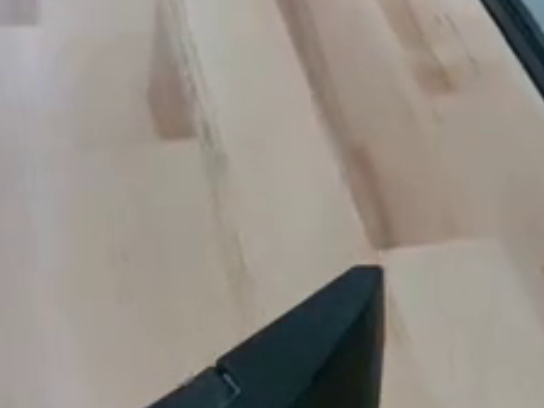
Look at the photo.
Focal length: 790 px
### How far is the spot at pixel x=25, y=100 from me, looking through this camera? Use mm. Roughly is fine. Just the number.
287

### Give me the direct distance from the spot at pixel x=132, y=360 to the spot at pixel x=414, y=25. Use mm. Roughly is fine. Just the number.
189

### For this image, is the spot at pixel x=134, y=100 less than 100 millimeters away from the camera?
nope

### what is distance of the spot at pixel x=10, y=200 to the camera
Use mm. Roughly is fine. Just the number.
259

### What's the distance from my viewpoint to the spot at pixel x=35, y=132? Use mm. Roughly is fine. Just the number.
278

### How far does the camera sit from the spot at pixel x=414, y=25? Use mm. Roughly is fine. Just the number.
337

